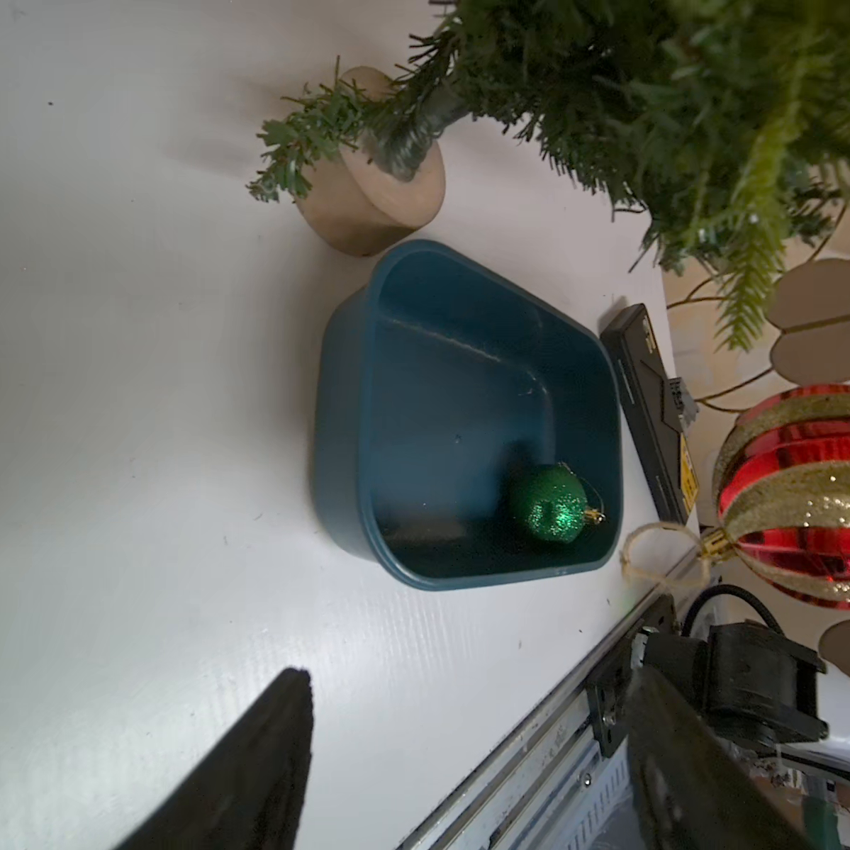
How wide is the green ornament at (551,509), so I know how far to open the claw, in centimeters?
5.2

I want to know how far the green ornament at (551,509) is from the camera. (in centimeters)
32.8

